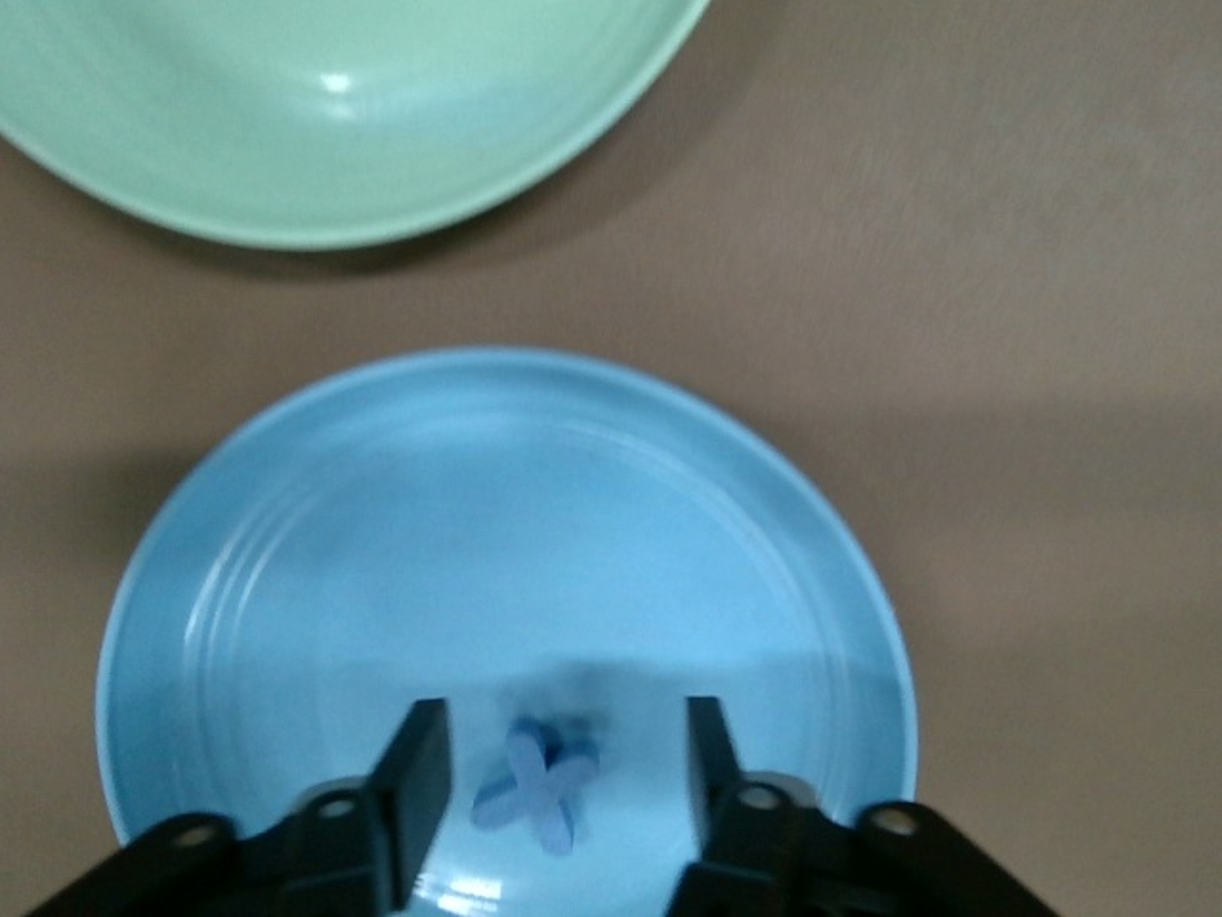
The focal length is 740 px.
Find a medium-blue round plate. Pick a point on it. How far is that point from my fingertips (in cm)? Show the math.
Where the fingertips would meet: pixel (566, 730), depth: about 16.4 cm
Medium-blue round plate: pixel (506, 533), depth: about 19.0 cm
Forward = object depth - fingertip depth = 19.0 - 16.4 = 2.6 cm
Right of the fingertips: about -1.7 cm
Down from the fingertips: about -4.1 cm
Straight-line distance = sqrt(forward^2 + right^2 + down^2) = sqrt(2.6^2 + (-1.7)^2 + (-4.1)^2) = 5.1 cm
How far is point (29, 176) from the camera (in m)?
0.185
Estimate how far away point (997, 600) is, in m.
0.196
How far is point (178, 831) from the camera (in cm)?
10.4
